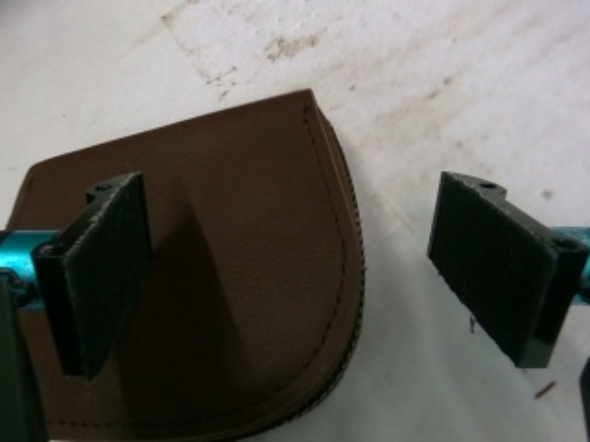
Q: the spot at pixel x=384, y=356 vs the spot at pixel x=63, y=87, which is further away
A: the spot at pixel x=63, y=87
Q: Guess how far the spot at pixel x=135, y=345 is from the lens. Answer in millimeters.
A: about 96 mm
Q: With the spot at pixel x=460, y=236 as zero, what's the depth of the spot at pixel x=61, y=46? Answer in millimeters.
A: about 121 mm
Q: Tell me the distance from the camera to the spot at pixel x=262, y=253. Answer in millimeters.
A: about 99 mm
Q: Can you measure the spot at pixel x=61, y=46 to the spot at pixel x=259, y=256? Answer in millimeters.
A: about 193 mm
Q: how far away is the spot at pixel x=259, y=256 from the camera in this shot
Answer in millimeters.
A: about 99 mm
